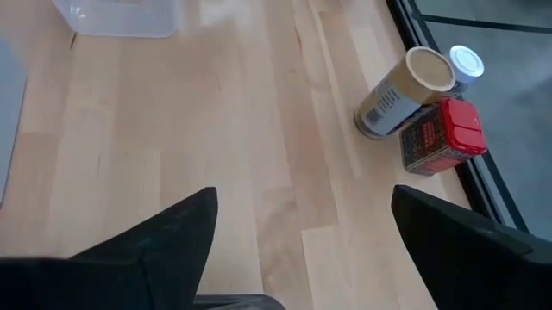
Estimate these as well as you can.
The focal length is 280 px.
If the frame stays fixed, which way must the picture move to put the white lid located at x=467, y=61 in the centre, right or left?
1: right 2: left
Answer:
2
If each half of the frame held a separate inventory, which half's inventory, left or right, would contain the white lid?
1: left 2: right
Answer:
2
